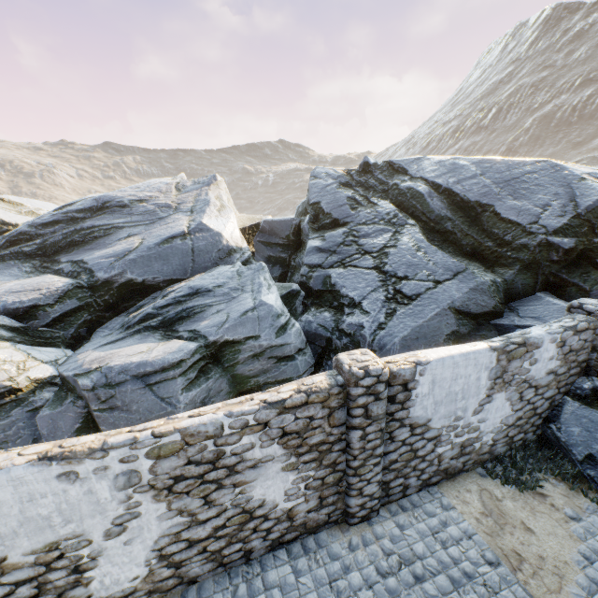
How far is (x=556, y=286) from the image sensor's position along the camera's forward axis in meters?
9.02

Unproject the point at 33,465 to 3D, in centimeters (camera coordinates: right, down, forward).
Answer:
(-308, 193, 347)

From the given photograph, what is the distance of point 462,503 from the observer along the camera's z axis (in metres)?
5.83

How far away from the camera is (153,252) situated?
1153 cm

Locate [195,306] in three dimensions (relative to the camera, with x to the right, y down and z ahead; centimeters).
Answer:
(-322, 25, 932)

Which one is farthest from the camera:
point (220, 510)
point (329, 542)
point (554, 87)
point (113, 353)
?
point (554, 87)

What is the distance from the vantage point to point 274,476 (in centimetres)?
470

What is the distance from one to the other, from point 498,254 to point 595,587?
310 inches

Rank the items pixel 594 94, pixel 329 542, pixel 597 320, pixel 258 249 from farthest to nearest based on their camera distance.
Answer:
pixel 594 94 → pixel 258 249 → pixel 597 320 → pixel 329 542

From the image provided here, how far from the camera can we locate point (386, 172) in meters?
13.8

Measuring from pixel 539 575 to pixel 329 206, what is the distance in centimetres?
1220

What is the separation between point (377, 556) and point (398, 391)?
281 centimetres

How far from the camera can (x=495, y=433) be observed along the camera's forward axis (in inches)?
252

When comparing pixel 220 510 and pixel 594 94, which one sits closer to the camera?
pixel 220 510

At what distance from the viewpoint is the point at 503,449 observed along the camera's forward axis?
670 cm

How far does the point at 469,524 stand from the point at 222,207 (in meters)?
14.6

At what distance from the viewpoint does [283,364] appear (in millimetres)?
8727

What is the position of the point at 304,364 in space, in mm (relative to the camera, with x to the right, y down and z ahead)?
(155, 1993, 9047)

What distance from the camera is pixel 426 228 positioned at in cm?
1121

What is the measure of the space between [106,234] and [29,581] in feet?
43.6

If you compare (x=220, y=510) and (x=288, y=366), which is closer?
(x=220, y=510)

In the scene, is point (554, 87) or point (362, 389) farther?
point (554, 87)

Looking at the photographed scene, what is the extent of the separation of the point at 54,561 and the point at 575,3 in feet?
392
